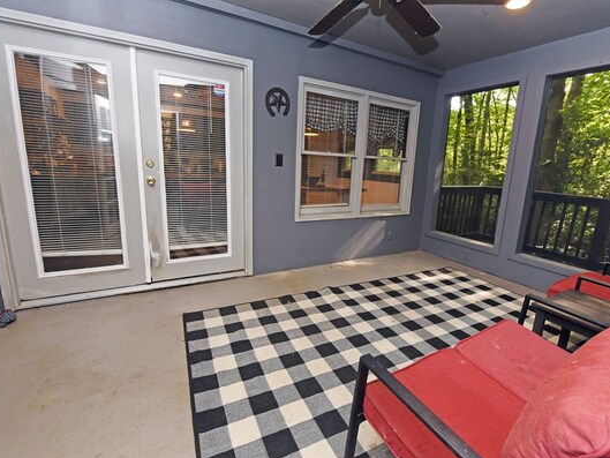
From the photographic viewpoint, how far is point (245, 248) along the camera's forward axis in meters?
3.08

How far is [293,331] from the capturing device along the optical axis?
2.15m

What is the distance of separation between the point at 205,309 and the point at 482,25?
345 centimetres

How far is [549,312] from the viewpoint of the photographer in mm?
1617

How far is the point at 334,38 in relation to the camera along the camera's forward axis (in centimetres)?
297

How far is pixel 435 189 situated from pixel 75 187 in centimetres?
397

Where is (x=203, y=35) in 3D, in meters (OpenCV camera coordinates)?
(-0.85, -1.64, 2.54)

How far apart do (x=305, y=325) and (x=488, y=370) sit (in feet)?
4.26

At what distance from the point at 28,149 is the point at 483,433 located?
10.3ft

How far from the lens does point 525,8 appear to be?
87.2 inches

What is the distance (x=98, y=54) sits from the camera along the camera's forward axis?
2288 mm

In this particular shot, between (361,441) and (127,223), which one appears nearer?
(361,441)

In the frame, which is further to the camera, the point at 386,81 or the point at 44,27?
the point at 386,81

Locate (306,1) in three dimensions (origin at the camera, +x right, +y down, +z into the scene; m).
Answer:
(0.02, -1.84, 2.38)

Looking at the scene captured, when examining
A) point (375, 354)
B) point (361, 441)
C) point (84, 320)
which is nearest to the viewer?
point (361, 441)

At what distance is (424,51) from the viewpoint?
10.4ft

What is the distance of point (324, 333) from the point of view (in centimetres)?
213

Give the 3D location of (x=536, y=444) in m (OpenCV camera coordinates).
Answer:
(0.47, 0.44, 0.57)

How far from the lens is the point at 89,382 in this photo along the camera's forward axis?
167cm

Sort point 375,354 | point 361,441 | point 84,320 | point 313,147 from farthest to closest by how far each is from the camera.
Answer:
point 313,147 → point 84,320 → point 375,354 → point 361,441

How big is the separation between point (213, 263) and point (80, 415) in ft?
5.36

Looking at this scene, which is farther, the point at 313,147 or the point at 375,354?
the point at 313,147

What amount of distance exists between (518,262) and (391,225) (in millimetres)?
1502
